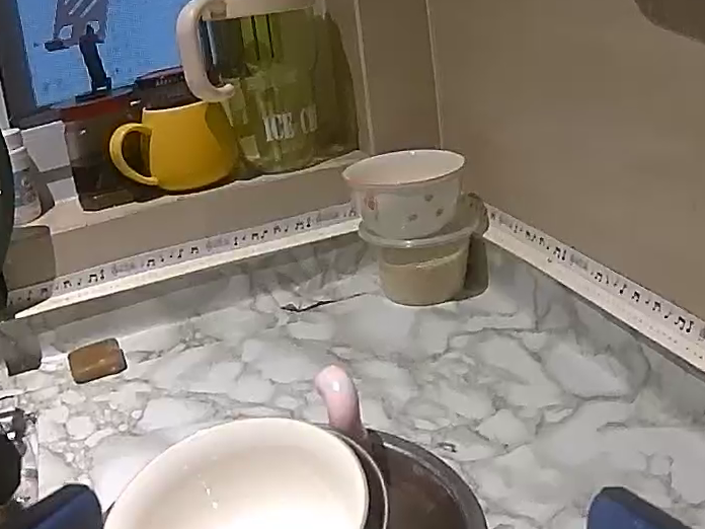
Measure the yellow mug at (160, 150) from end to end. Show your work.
Real size ~ 12.1 cm
Edges: (110, 158), (235, 140)
Size in pixels = sqrt((235 - 110)**2 + (158 - 140)**2) = 126 px
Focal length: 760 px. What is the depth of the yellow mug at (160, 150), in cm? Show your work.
Distance from the camera = focal length * real size / size in pixels = 760 * 12.1 / 126 = 73.0 cm
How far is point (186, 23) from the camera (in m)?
0.620
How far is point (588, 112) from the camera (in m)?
0.525
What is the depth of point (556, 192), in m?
0.596
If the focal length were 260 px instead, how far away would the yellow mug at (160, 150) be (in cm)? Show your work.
Distance from the camera = focal length * real size / size in pixels = 260 * 12.1 / 126 = 25.0 cm
